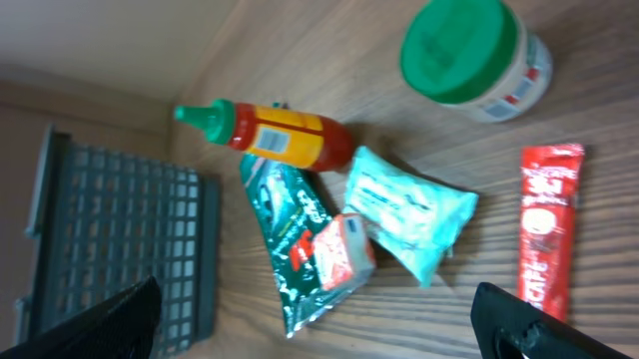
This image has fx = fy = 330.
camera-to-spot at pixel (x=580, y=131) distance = 20.3 cm.
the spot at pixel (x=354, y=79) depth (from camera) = 37.3 cm.
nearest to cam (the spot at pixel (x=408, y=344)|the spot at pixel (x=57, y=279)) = The spot at pixel (x=408, y=344).
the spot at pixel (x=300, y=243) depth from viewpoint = 39.8 cm.
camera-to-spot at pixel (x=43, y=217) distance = 44.2 cm.
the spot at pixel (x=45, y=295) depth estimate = 43.8 cm.
